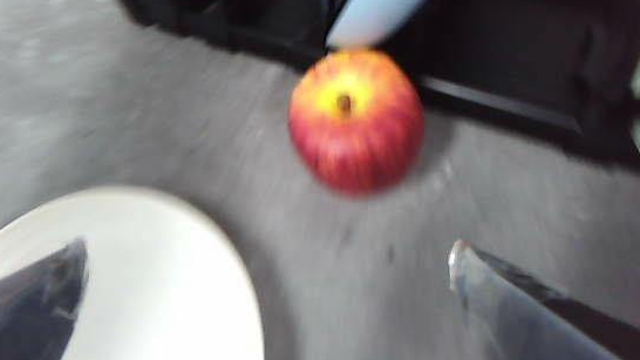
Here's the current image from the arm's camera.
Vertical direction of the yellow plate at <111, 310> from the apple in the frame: down
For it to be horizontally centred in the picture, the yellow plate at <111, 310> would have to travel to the right.
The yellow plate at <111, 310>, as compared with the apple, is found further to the left in the image.
